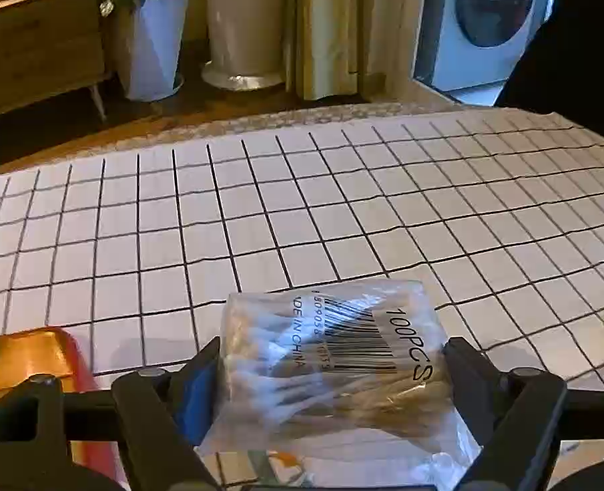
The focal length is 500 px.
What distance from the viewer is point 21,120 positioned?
1.506 metres

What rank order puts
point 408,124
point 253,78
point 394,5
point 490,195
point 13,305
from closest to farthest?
1. point 13,305
2. point 490,195
3. point 408,124
4. point 394,5
5. point 253,78

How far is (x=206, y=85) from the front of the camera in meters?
1.743

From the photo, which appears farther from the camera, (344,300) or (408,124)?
(408,124)

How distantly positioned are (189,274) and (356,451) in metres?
0.286

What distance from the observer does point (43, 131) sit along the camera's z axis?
4.806 feet

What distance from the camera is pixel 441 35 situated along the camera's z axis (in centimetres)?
163.7

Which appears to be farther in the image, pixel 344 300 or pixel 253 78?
pixel 253 78

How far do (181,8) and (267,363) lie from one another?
1.646m

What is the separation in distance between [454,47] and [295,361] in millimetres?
1826

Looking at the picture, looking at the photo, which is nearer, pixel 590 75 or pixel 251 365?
pixel 251 365

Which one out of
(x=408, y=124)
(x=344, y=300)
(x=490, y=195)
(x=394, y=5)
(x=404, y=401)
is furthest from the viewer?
(x=394, y=5)

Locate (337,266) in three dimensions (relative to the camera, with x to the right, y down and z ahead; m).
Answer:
(0.028, 0.017, 0.395)

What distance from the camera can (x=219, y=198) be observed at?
460 mm

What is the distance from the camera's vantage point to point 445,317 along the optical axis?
0.355m

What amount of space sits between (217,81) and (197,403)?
1738 mm

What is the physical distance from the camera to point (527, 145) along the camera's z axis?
1.813ft

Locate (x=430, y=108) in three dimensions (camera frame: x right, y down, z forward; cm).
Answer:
(16.4, -17.6, 61.4)

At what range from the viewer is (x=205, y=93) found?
66.52 inches

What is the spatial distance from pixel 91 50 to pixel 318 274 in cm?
135.4

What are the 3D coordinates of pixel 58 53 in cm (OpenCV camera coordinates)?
(-75.6, -57.3, 132.2)

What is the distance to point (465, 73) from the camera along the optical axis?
1.793 m

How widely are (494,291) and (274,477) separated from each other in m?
0.228
